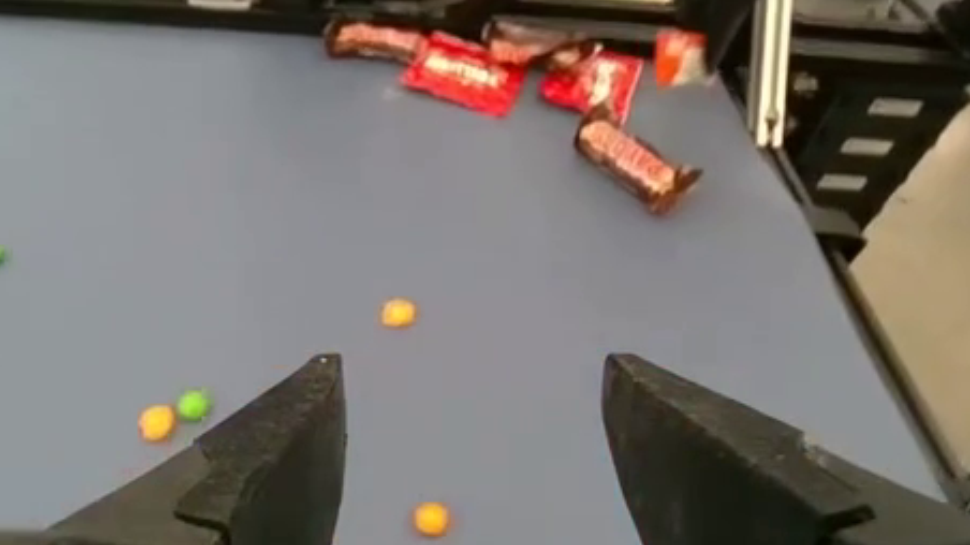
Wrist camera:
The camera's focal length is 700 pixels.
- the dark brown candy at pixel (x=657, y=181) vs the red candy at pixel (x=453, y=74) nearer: the dark brown candy
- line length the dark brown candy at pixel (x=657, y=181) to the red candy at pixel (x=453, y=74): 0.176 m
